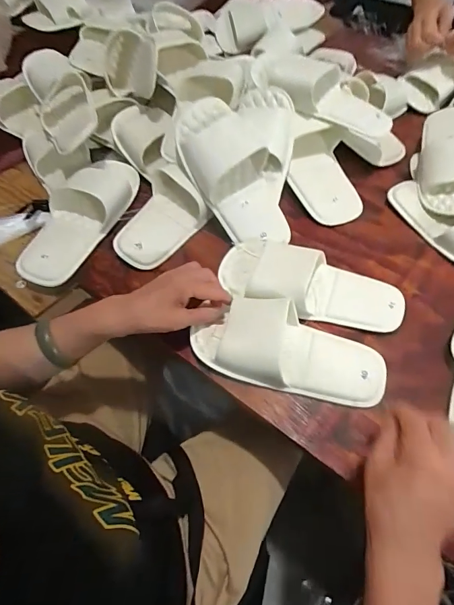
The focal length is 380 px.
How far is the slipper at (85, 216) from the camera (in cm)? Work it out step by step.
Edge pixels: (123, 163), (25, 280)
Real size across the view ~ 22.1 cm
Size in pixels = sqrt((123 - 25)**2 + (280 - 163)**2) = 153 px
Depth = focal length * real size / size in pixels = 380 * 22.1 / 153 = 54.9 cm
